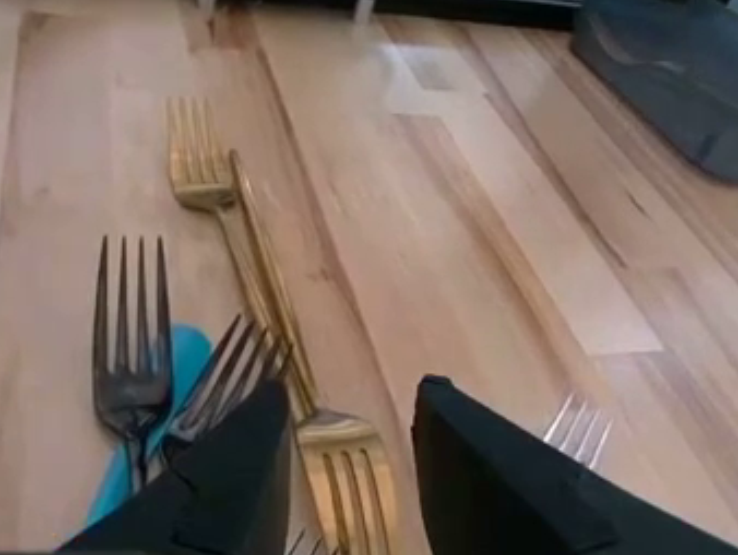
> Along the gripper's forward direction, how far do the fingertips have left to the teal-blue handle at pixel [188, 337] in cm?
About 13.4 cm, forward only.
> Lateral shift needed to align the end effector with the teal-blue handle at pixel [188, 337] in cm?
Should be 4.8 cm left.
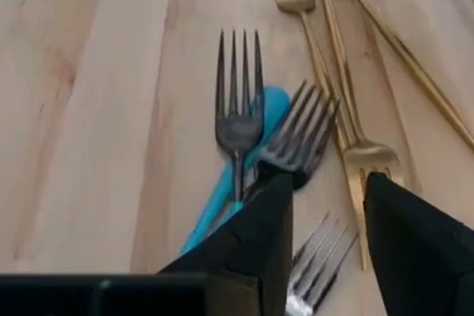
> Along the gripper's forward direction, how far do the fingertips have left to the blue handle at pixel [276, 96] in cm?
About 12.5 cm, forward only.
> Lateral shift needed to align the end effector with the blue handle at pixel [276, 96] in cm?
Should be 2.1 cm left.
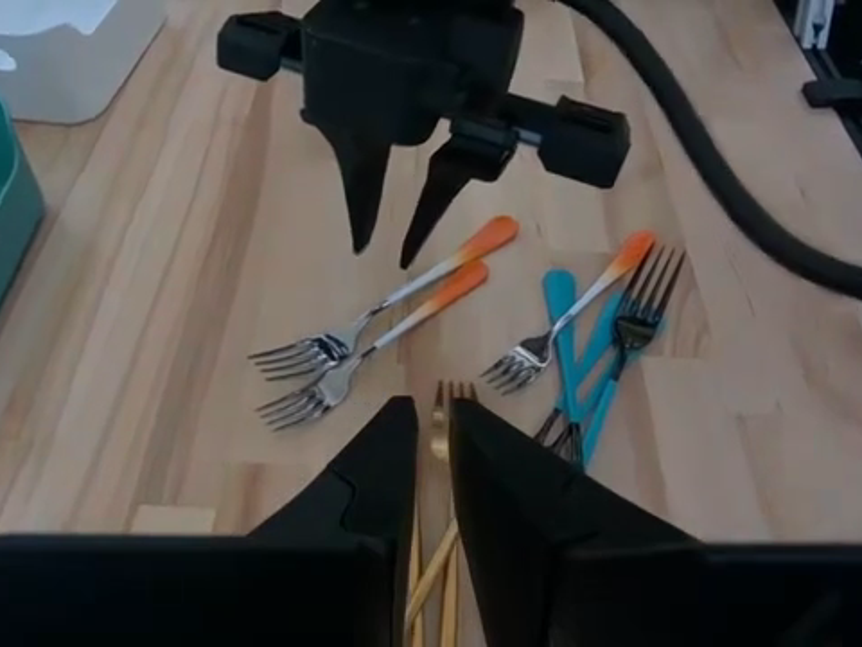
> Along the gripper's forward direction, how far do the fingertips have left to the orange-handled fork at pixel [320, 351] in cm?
About 22.7 cm, forward only.
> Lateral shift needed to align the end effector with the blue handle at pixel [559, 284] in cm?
Should be 9.9 cm right.
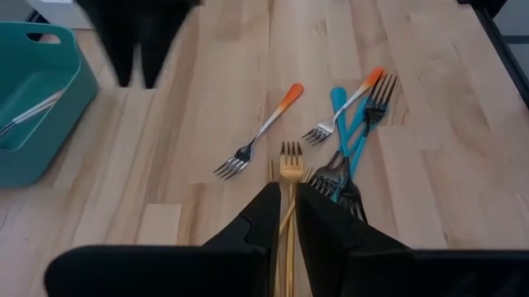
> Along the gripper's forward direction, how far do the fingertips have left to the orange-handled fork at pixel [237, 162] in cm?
About 20.0 cm, forward only.
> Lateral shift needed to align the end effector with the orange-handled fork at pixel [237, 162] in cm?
Should be 4.5 cm left.
